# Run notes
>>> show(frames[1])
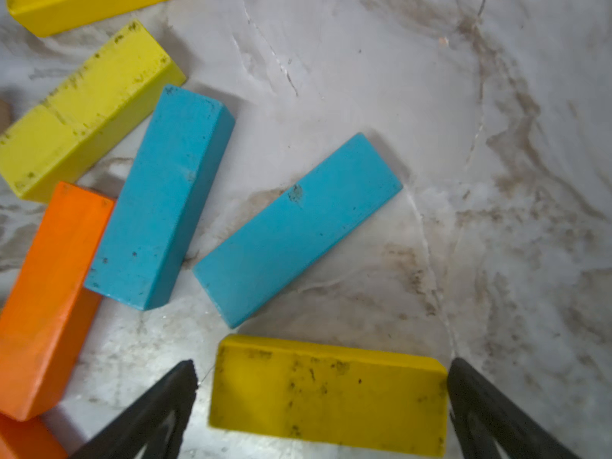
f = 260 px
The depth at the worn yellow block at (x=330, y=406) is 9.3 centimetres.
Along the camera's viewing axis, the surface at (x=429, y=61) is 12.2 centimetres out.
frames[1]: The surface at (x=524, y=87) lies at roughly 11.6 centimetres from the camera.
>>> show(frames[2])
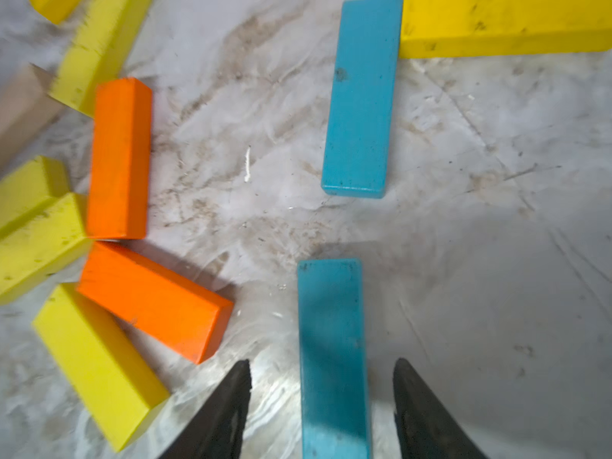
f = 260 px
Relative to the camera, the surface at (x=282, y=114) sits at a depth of 14.5 centimetres.
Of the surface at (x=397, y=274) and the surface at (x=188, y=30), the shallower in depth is the surface at (x=397, y=274).
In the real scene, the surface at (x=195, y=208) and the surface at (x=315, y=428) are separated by 12.3 centimetres, point to point.
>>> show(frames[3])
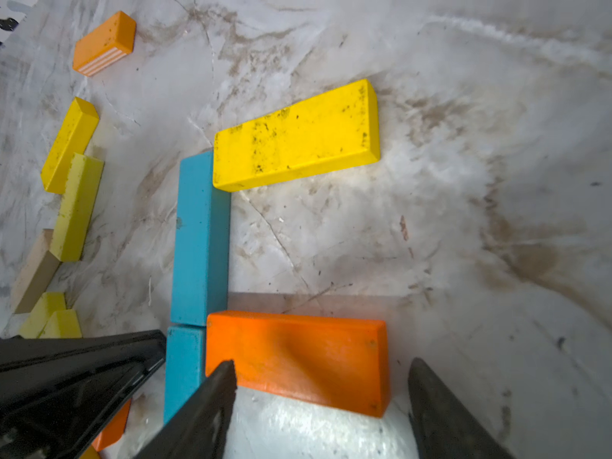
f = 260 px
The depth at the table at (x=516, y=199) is 8.4 centimetres.
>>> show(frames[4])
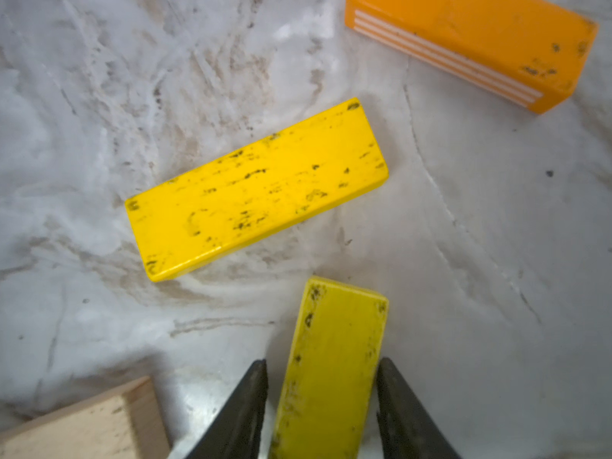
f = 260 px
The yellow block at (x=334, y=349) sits 8.5 centimetres from the camera.
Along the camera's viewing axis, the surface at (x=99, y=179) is 11.2 centimetres out.
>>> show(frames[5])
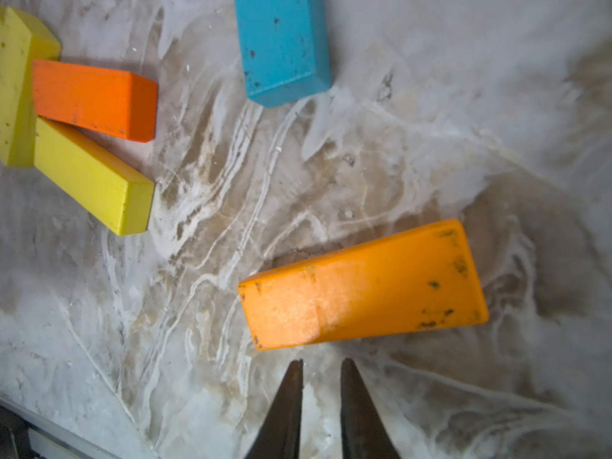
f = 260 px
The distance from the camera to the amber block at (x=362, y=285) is 8.5 centimetres.
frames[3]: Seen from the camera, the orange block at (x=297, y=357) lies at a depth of 10.6 centimetres.
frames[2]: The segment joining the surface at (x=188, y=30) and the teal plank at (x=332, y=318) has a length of 18.7 centimetres.
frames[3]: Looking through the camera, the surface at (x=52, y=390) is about 13.0 centimetres away.
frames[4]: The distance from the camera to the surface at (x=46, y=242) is 11.3 centimetres.
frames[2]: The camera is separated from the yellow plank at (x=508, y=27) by 10.4 centimetres.
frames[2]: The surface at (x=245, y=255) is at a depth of 14.4 centimetres.
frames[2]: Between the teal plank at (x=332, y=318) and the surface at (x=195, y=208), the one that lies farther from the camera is the surface at (x=195, y=208).
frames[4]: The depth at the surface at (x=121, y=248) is 10.9 centimetres.
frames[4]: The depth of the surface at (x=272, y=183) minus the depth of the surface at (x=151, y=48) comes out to -2.3 centimetres.
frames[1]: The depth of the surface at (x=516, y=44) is 11.8 centimetres.
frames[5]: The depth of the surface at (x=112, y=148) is 15.8 centimetres.
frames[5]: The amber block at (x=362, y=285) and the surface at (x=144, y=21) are 16.0 centimetres apart.
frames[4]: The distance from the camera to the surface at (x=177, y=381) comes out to 10.3 centimetres.
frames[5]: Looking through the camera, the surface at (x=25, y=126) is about 18.0 centimetres away.
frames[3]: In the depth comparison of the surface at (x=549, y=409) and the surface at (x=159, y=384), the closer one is the surface at (x=549, y=409).
